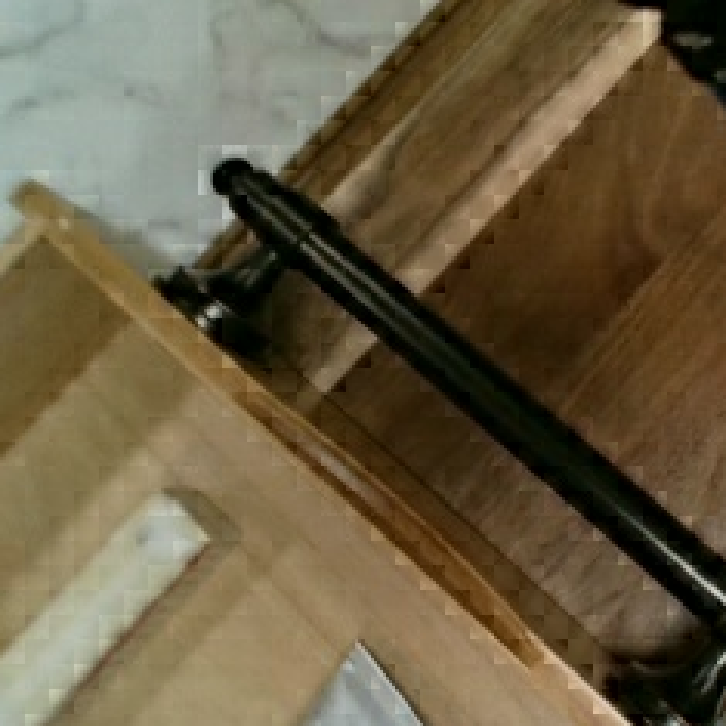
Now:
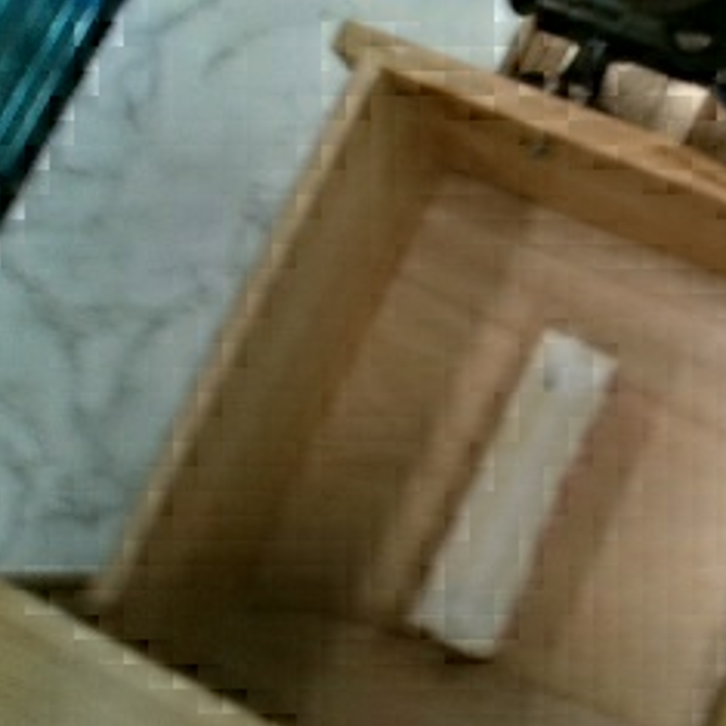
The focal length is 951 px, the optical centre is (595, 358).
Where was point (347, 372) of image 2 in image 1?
[7, 454]
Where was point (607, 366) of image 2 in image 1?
[195, 541]
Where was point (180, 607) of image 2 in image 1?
out of view
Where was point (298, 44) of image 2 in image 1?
[95, 113]
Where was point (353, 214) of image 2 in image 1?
[6, 341]
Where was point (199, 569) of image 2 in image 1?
out of view
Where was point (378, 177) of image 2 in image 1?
[43, 311]
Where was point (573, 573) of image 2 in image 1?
[135, 702]
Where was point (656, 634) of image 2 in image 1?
out of view
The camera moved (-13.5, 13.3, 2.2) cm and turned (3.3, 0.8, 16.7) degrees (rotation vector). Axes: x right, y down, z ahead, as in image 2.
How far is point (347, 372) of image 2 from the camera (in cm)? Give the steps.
In image 1: (7, 454)
Lens distortion: small
Without the rotation = (7, 454) rotated by (-3.3, -0.8, -16.7) degrees = (43, 681)
Parallax in y = 681 − 372 = 309 px
Pixels from centre = 681 − 358 = 323 px
Depth = (focal length × move down − pixels from centre × move ahead) / parallax = (951 × 13.3 − 323 × 2.2) / 309 = (12648.3 − 710.6) / 309 = 11937.7 / 309 = 38.6 cm
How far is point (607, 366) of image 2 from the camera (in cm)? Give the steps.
In image 1: (195, 541)
Lens distortion: small
Without the rotation = (195, 541) rotated by (-3.3, -0.8, -16.7) degrees = (252, 711)
Parallax in x = 252 − 607 = -355 px
Pixels from centre = 252 − 595 = -343 px
Depth = (focal length × move right − pixels from centre × move ahead) / parallax = (951 × (-13.5) − (-343) × 2.2) / (-355) = (-12838.5 − (-754.6)) / (-355) = -12083.9 / (-355) = 34.0 cm
